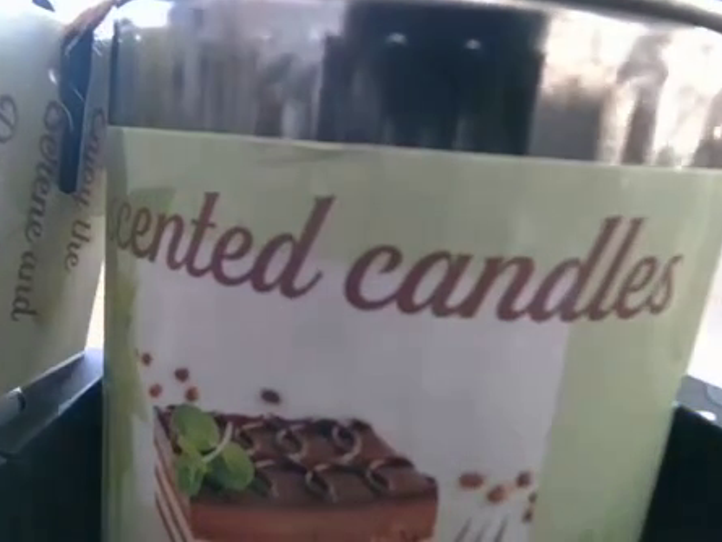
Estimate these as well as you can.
<question>What is the distance between the camera and the visible label near column 406, row 315?</question>
<answer>5.0 cm</answer>
